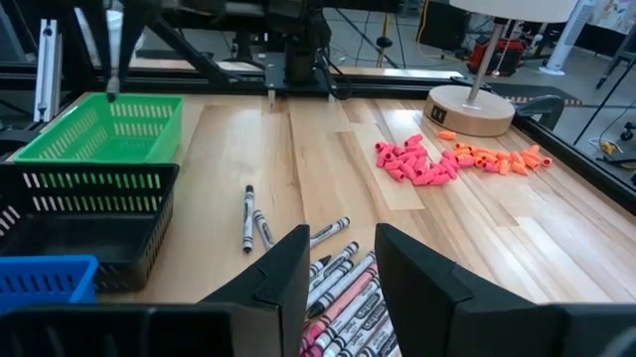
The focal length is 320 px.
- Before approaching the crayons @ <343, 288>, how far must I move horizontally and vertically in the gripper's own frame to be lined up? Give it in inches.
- Move the gripper 0.4 inches right and 4.5 inches down.
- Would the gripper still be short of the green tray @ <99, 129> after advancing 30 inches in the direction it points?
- No.
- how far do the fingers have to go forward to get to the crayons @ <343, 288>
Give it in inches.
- 4.5 inches or so.
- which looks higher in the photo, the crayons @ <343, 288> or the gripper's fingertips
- The gripper's fingertips are higher in the photo.
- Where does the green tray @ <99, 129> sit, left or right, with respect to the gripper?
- Left, no doubt.
